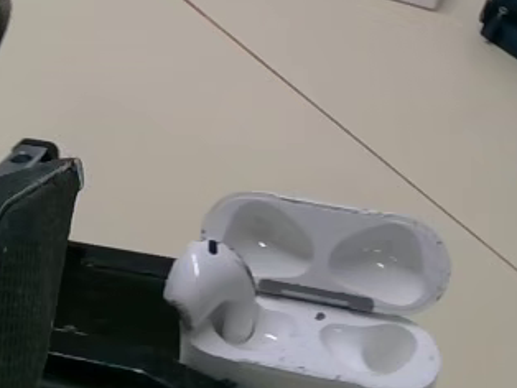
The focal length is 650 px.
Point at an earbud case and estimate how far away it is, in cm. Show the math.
Location: (313, 332)
Opposite edges: (171, 307), (439, 351)
Apparent size = √((439 - 171)² + (351 - 307)²) = 272 px
Actual size ≈ 5.1 cm
Depth = focal length × actual size / apparent size = 650 × 5.1 / 272 = 12.2 cm
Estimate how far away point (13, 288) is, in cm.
7.5
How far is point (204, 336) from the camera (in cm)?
11.7
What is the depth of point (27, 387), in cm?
7.8
